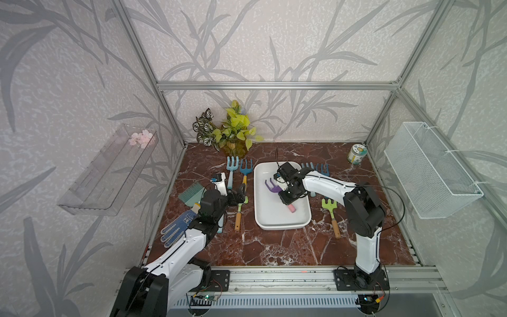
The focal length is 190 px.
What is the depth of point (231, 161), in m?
1.126
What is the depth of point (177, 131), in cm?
119.2
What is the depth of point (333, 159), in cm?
115.2
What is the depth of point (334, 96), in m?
1.037
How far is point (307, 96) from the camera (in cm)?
103.5
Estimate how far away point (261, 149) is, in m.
1.197
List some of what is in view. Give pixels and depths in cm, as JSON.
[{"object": "potted plant amber vase", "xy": [233, 135], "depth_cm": 102.2}, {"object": "pink artificial flowers", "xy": [142, 139], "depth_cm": 78.1}]
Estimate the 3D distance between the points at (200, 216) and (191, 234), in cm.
8.4
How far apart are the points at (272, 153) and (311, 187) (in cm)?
54.2
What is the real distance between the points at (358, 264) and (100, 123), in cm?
99.8
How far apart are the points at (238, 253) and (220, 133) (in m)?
0.562
